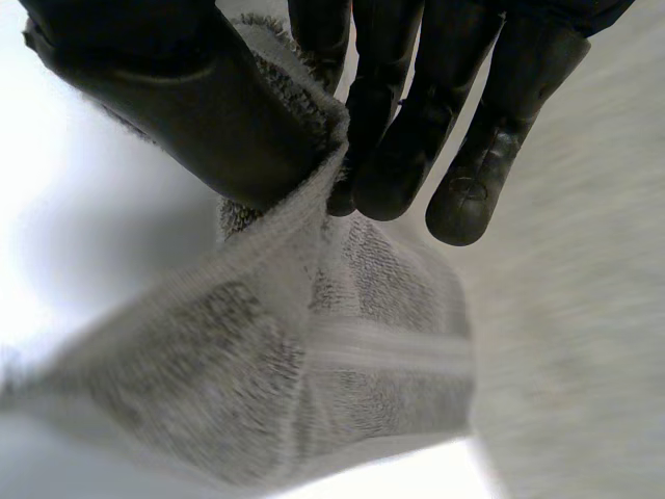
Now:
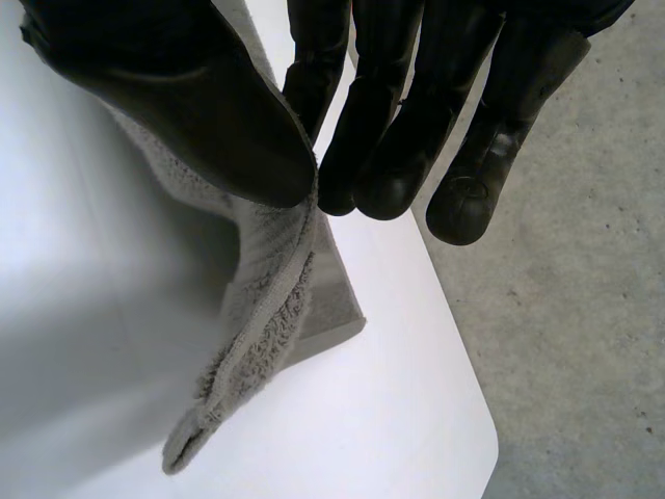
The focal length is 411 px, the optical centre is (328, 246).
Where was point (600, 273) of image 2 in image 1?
[639, 366]
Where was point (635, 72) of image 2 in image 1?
[637, 130]
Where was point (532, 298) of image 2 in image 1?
[559, 400]
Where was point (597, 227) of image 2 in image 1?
[626, 308]
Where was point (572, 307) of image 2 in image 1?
[611, 409]
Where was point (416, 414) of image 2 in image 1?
out of view
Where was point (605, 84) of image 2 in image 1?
[605, 145]
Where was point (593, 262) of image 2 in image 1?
[629, 351]
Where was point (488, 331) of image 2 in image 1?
[509, 443]
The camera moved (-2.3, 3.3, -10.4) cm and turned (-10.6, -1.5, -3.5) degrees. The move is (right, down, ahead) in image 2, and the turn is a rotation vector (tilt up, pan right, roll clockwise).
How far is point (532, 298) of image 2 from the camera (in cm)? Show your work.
In image 1: (559, 400)
Lens distortion: small
Without the rotation = (559, 400) rotated by (10.6, 1.5, 3.5) degrees = (553, 333)
Parallax in y = 333 - 298 = 35 px
Pixels from centre = 333 - 246 = 87 px
Depth = (focal length × move down - pixels from centre × move ahead) / parallax = (411 × 3.3 - 87 × (-10.4)) / 35 = (1356.3 - (-904.8)) / 35 = 2261.1 / 35 = 64.6 cm
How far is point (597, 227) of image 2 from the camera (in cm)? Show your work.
In image 1: (626, 308)
Lens distortion: small
Without the rotation = (626, 308) rotated by (10.6, 1.5, 3.5) degrees = (636, 250)
Parallax in x = 636 - 597 = 39 px
Pixels from centre = 636 - 328 = 308 px
Depth = (focal length × move right - pixels from centre × move ahead) / parallax = (411 × (-2.3) - 308 × (-10.4)) / 39 = (-945.3 - (-3203.2)) / 39 = 2257.9 / 39 = 57.9 cm
